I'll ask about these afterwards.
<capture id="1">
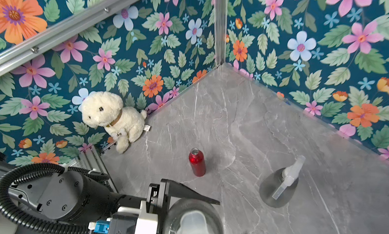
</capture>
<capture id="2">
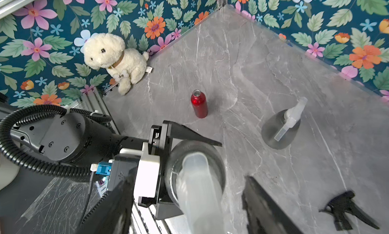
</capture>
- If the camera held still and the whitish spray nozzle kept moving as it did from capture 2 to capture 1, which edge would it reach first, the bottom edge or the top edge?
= the bottom edge
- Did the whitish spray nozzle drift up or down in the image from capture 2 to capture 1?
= down
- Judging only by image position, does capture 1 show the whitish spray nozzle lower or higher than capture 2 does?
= lower
